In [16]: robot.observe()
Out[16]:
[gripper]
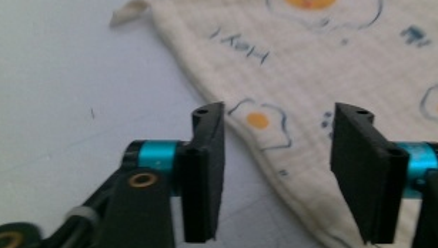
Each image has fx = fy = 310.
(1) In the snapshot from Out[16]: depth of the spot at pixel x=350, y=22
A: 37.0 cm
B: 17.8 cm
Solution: B
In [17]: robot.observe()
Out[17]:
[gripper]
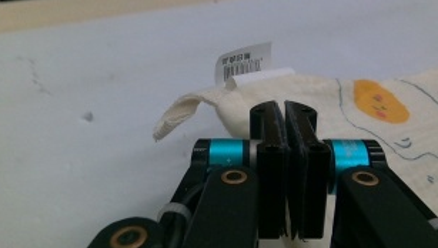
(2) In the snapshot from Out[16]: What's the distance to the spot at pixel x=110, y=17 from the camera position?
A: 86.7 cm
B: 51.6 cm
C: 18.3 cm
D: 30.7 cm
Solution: C
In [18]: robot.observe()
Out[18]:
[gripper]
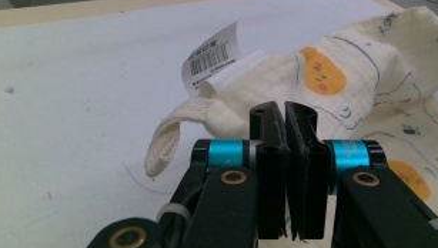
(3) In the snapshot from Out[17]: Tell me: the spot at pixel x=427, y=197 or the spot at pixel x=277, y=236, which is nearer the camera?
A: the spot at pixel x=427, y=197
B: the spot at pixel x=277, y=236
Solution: B
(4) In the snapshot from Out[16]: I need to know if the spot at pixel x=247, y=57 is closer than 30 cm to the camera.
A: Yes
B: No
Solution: A
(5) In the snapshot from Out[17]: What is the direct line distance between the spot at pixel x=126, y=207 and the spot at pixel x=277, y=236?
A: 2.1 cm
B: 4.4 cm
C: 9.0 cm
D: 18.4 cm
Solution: C
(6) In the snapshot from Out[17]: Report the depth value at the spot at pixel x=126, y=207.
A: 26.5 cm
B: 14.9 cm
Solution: B
